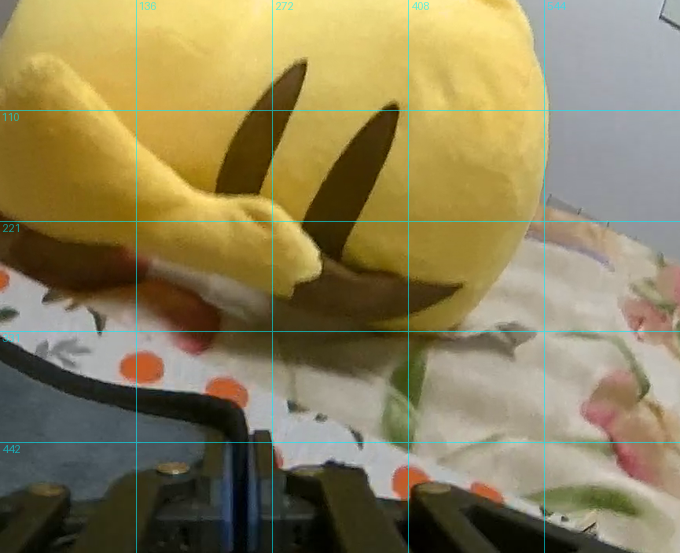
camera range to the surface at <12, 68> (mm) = 309
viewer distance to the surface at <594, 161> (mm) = 1322
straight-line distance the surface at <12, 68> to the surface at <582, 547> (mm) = 377
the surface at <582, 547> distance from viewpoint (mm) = 69
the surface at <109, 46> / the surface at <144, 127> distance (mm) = 54
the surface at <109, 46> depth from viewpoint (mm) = 299
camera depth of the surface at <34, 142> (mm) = 253
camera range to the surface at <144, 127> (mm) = 309
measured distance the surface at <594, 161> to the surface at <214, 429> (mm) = 1389
